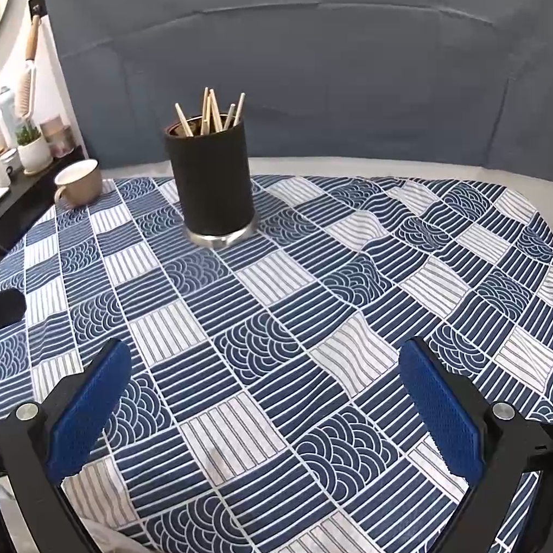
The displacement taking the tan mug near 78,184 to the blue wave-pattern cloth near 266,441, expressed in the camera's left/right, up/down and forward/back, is 362 millimeters right, 295 millimeters down and 321 millimeters back.
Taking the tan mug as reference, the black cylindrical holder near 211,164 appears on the right side in the photo.
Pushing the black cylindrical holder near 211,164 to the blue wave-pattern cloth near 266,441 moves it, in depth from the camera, closer
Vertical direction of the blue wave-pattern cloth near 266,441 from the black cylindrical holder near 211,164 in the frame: down
